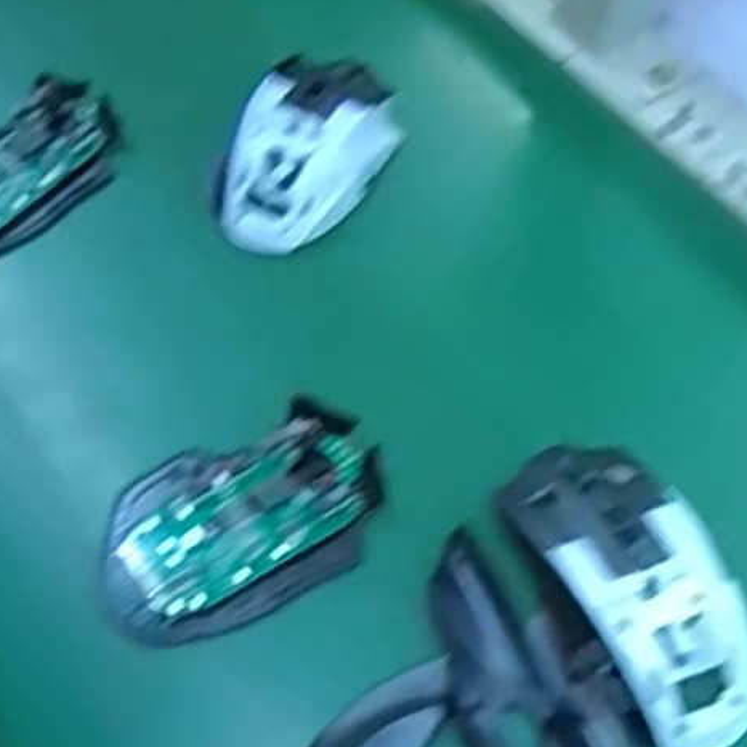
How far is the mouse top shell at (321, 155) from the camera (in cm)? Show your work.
Edge pixels: (293, 55), (293, 252)
True size ≈ 9.4 cm
Size in the image = 252 - 55 = 197 px
Focal length ≈ 1120 px
Distance = focal length · true size / size in the image = 1120 · 9.4 / 197 = 53.4 cm
